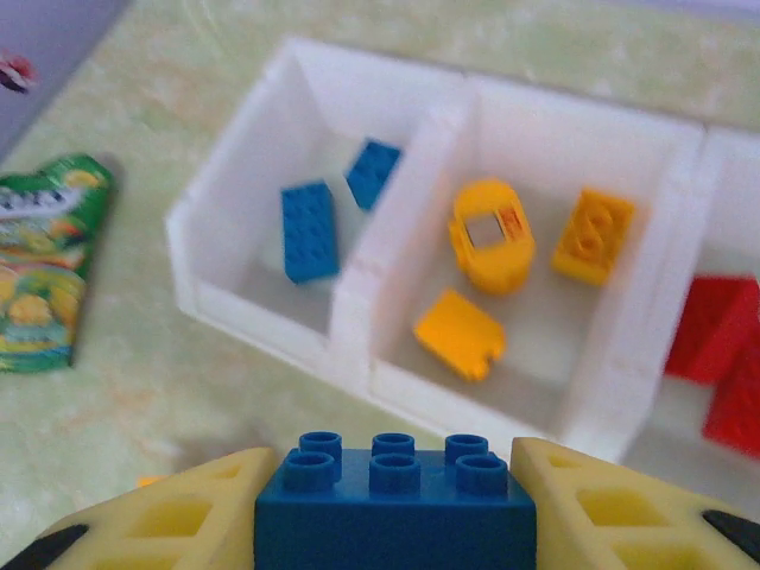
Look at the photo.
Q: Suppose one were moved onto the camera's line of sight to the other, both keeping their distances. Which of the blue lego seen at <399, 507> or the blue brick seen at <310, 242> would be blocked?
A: the blue brick
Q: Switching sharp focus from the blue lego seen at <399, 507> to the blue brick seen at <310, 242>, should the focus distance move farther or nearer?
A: farther
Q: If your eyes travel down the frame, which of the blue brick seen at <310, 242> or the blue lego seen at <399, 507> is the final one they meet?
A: the blue lego
